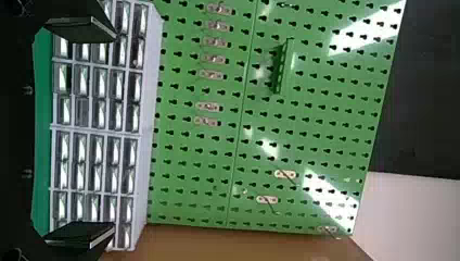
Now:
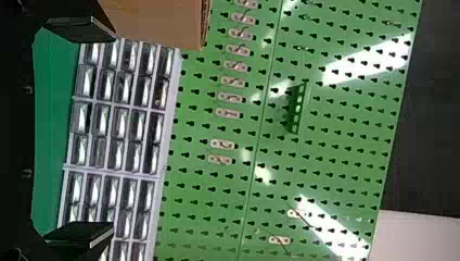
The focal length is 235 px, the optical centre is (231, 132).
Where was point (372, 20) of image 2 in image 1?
out of view
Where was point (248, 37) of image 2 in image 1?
out of view
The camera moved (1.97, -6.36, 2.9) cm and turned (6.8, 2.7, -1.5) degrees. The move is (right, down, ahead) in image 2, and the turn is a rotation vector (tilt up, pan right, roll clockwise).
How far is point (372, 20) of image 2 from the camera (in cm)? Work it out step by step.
In image 1: out of view, so can't triangulate
Depth ≈ 78.9 cm
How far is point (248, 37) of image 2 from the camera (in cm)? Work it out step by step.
In image 1: out of view, so can't triangulate
Depth ≈ 73.9 cm
